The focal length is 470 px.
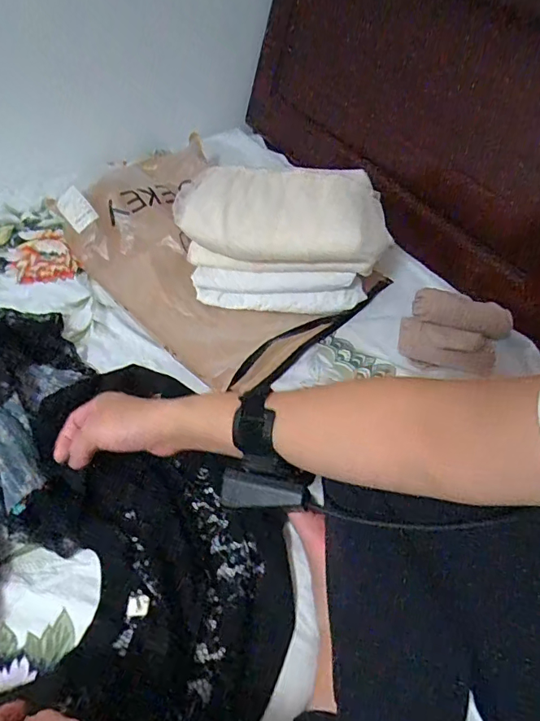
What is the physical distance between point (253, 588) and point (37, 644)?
19.3 cm

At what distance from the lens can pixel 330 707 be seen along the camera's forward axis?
15.31 inches

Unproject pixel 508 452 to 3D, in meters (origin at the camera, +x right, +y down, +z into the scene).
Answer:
(0.144, 0.055, 0.286)

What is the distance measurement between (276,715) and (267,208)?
0.538 metres

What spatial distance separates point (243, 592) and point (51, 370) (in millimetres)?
335

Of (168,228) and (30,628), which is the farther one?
(168,228)

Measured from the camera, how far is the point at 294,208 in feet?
1.986

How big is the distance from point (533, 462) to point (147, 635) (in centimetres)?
35.1

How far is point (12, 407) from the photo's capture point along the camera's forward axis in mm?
499

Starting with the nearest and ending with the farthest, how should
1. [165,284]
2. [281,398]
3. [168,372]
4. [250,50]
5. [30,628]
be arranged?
[281,398]
[30,628]
[168,372]
[165,284]
[250,50]

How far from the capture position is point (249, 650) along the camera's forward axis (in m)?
0.419

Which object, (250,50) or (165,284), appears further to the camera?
(250,50)

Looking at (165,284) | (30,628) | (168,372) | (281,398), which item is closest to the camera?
(281,398)

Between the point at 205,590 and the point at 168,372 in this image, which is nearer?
the point at 205,590

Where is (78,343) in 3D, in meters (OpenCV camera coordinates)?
(-0.245, -0.022, 0.608)

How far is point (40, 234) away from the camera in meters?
0.726

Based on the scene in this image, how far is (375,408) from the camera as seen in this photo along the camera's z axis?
0.329m

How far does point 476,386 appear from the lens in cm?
31.3

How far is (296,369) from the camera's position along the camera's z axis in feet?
1.978

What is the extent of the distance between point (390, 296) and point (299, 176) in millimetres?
217

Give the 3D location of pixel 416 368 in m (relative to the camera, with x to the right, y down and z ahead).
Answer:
(0.189, 0.010, 0.610)

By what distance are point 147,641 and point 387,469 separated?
273mm

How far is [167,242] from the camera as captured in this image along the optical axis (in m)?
0.700
